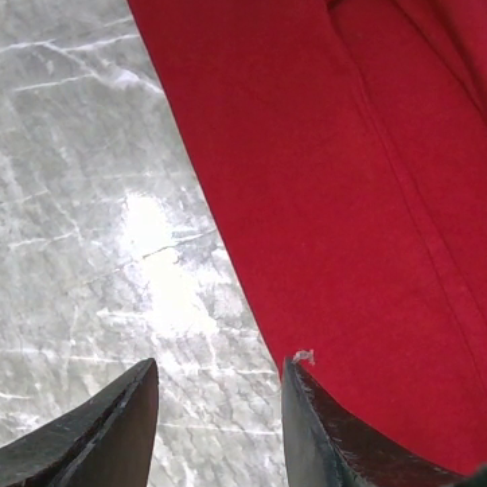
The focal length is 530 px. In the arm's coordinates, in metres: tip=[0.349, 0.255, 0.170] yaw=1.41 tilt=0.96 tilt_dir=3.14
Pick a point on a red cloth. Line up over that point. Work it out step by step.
Red cloth: at (424, 162)
Going straight down, the gripper lands at: (290, 359)
Offset right in the picture ≈ 0.075 m
Offset up in the picture ≈ 0.106 m
Picture right, in the arm's axes = (cos(yaw), sin(yaw)) = (cos(1.41), sin(1.41)) = (0.160, 0.987)
Picture up, in the arm's axes = (-sin(yaw), cos(yaw)) = (-0.987, 0.160)
Move = offset right × picture right + offset up × picture up = 0.075 × (0.160, 0.987) + 0.106 × (-0.987, 0.160) = (-0.093, 0.091) m
Goal = tip + move = (0.349, 0.255) + (-0.093, 0.091) = (0.256, 0.346) m
Distance to move = √((-0.093)² + 0.091²) = 0.130 m
Lined up to begin with (within 0.02 m)? 0.130 ≥ 0.02, so no
